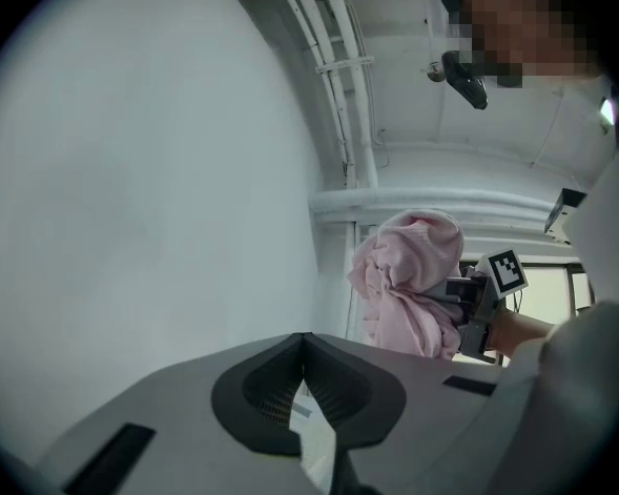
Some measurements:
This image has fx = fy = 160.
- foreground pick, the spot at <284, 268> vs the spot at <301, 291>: The spot at <284, 268>.
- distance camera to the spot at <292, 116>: 1.07 m.
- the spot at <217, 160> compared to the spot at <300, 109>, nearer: The spot at <217, 160>.
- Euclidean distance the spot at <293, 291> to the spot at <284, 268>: 0.20 m.
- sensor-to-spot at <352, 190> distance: 1.19 m.
